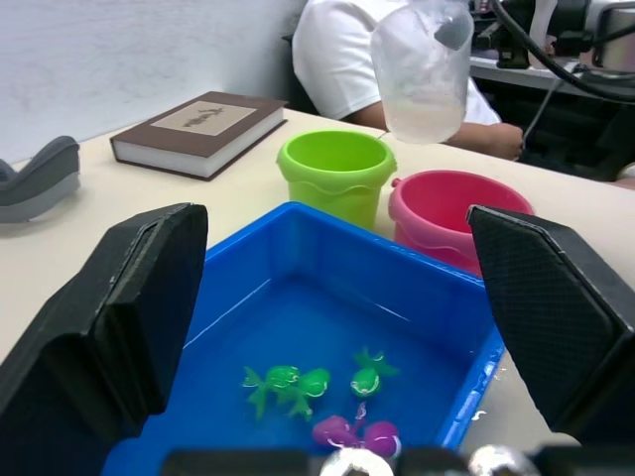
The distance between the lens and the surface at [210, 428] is 22.9 centimeters.
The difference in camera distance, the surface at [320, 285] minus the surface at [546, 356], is 25.6 centimeters.
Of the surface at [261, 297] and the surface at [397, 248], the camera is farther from the surface at [261, 297].
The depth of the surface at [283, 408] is 23.7 centimeters.
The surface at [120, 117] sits 66.3 centimeters from the camera.
